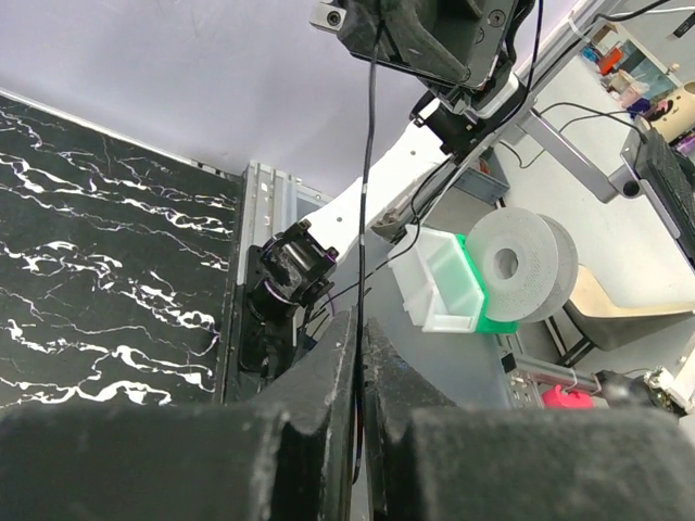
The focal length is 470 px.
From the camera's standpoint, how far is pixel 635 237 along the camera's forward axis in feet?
7.382

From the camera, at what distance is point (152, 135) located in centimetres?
74.6

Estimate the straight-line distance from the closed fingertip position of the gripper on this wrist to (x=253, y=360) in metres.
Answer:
0.448

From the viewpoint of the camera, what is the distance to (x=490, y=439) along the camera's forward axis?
31mm

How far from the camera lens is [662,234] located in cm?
213.8

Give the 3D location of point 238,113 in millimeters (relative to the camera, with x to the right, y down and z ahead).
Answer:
(-168, -227, 734)

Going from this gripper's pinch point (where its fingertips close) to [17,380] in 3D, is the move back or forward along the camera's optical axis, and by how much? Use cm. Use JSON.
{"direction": "forward", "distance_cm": 28.9}

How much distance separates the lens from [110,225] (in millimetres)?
593

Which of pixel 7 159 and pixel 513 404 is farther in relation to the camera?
pixel 513 404

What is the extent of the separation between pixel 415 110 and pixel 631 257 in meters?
2.124

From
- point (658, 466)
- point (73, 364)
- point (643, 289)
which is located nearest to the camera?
point (658, 466)

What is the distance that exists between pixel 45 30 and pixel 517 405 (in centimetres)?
89.5

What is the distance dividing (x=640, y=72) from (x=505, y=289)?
2828 millimetres

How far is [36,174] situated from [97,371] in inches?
10.72

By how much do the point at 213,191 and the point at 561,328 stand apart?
2279 millimetres

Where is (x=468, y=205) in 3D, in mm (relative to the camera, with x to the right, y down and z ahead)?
(759, -342, 2916)

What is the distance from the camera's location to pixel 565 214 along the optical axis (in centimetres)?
268.6

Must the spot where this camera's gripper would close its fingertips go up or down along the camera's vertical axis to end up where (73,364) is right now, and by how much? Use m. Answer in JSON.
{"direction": "down", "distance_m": 0.084}

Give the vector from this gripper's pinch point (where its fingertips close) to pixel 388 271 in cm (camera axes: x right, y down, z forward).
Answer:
(7.0, 0.1, 68.6)

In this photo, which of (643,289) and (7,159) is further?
(643,289)

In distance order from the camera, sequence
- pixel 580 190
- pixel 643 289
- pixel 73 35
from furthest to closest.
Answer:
pixel 580 190
pixel 643 289
pixel 73 35

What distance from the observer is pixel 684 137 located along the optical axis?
243.4 cm

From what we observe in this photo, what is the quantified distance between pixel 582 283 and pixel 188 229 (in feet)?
6.392

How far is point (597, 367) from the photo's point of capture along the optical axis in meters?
2.074

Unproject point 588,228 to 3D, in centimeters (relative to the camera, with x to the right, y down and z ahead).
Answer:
(131.9, -17.5, 251.7)

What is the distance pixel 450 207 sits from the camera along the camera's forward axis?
2.748 meters

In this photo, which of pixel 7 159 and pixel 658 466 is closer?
pixel 658 466
